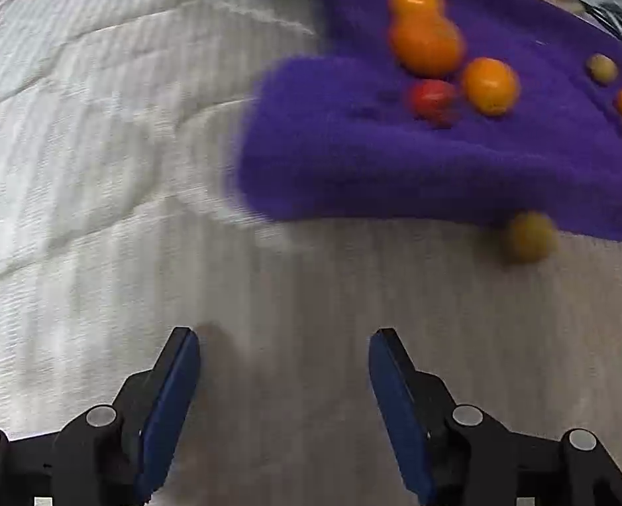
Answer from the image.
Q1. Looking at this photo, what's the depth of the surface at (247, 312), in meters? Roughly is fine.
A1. 0.13 meters

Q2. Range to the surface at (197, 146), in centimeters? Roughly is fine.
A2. 16 centimeters

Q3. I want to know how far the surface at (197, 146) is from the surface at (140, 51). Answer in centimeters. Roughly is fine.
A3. 8 centimeters

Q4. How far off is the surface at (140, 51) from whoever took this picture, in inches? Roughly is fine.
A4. 7 inches

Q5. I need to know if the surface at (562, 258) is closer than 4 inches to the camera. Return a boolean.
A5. false

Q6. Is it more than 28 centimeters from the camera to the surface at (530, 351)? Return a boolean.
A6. false

